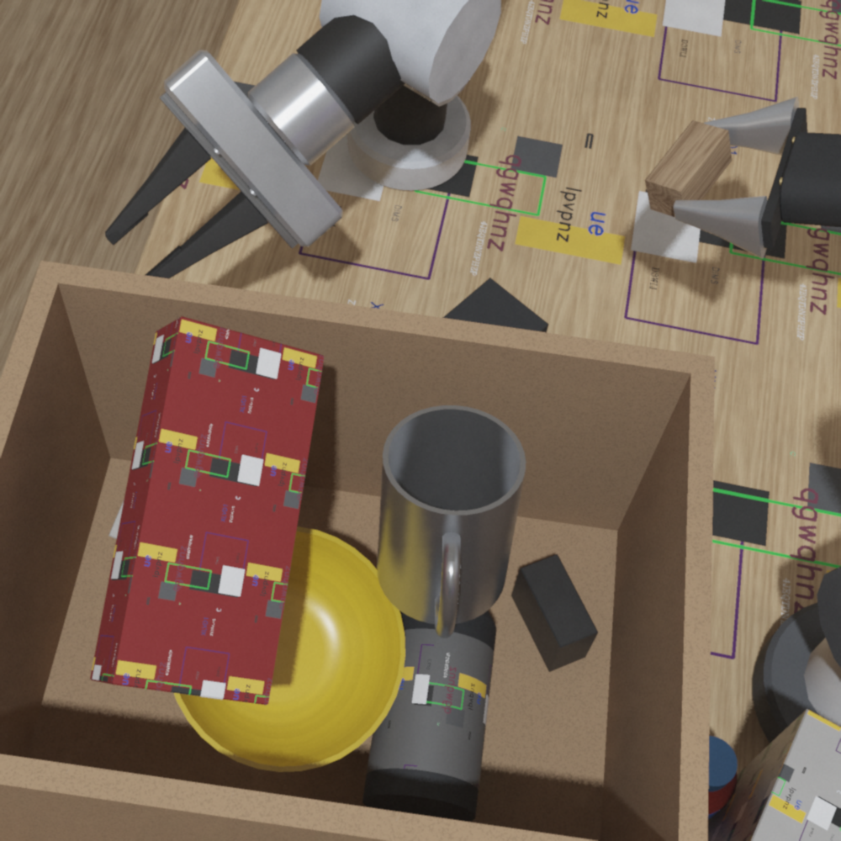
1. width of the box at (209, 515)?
9.1 cm
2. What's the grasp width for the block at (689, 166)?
3.6 cm
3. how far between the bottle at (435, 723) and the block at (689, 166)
37.0 cm
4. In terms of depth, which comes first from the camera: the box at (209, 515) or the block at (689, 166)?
the box
